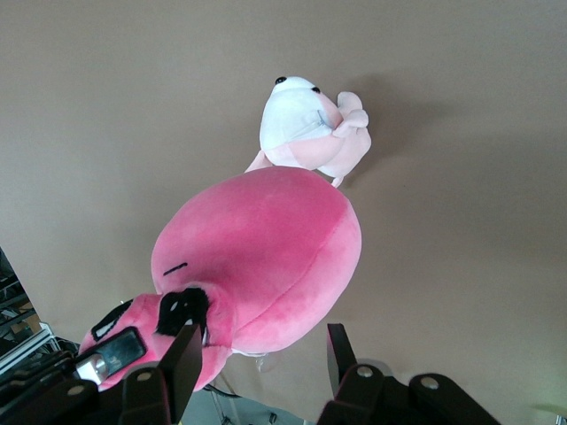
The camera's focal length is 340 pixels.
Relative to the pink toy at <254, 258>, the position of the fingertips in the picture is lower.
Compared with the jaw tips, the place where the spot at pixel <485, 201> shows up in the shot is higher.
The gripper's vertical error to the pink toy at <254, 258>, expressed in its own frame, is 3.1 centimetres up.
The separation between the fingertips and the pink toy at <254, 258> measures 4.4 centimetres.
